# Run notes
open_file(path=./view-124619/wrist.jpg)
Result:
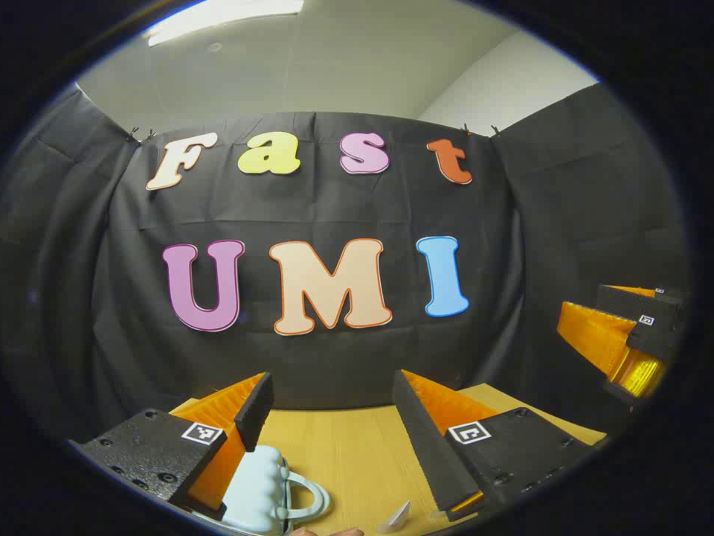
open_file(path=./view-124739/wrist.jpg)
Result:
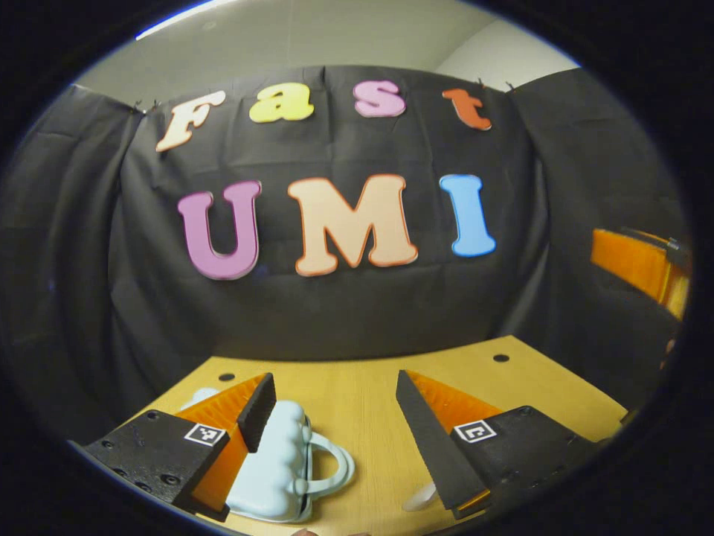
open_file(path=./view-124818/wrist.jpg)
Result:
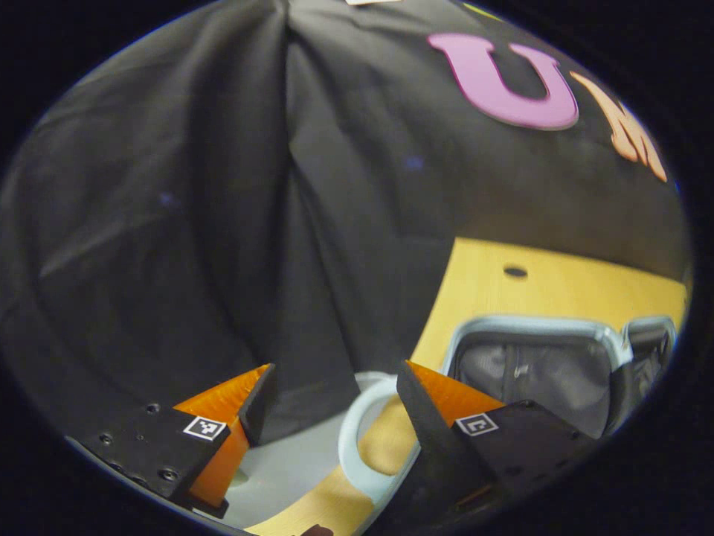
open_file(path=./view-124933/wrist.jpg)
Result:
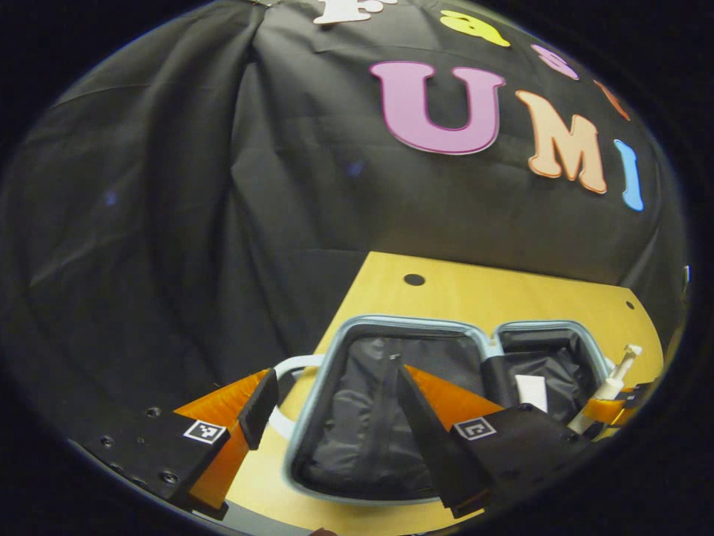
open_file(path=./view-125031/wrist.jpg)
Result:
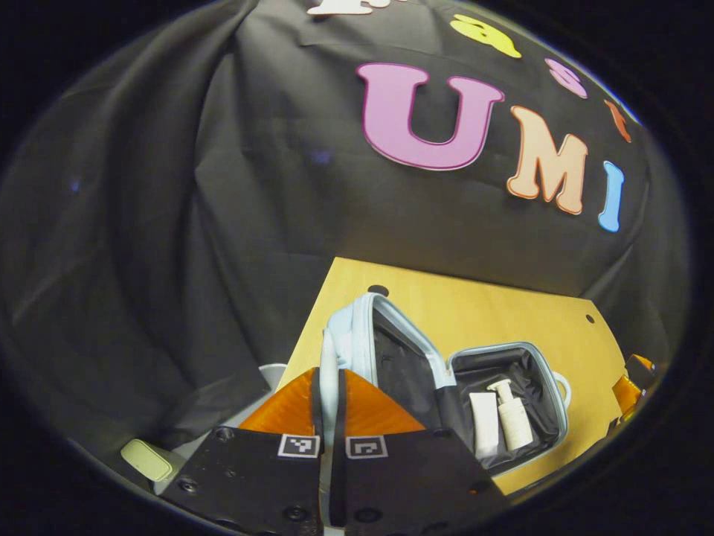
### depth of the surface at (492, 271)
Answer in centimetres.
Roughly 64.9 cm.

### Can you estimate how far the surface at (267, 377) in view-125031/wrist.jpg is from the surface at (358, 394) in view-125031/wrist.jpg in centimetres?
Roughly 118.6 cm.

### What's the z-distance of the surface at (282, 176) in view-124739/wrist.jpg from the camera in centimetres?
Roughly 60.0 cm.

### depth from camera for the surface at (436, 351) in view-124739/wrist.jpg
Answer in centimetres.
Roughly 70.5 cm.

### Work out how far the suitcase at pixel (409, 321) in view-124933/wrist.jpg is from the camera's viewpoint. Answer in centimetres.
Roughly 36.1 cm.

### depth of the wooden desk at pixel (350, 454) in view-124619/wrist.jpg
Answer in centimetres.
Roughly 40.5 cm.

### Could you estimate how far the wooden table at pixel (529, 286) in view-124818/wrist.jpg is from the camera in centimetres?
Roughly 39.6 cm.

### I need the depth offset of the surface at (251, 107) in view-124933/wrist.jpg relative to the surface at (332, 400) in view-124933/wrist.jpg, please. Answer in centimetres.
Roughly 21.6 cm.

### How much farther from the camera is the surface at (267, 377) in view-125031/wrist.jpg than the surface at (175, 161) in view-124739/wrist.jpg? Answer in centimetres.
48.6 cm.

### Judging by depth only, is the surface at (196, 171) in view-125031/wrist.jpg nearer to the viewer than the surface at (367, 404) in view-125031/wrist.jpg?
No.

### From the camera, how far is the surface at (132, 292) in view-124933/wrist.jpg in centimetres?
Roughly 35.0 cm.

